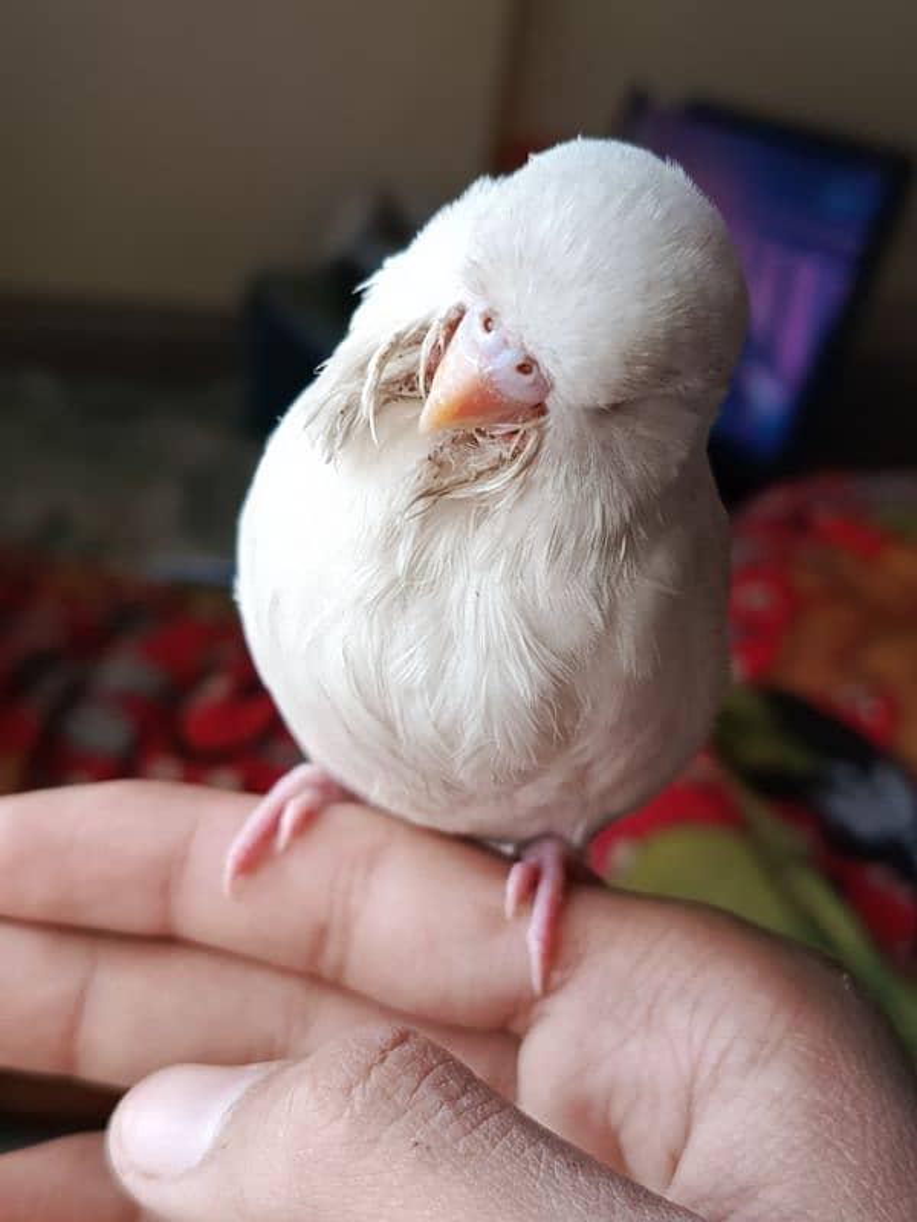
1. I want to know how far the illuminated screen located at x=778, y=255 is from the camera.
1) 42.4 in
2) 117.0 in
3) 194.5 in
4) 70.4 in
1
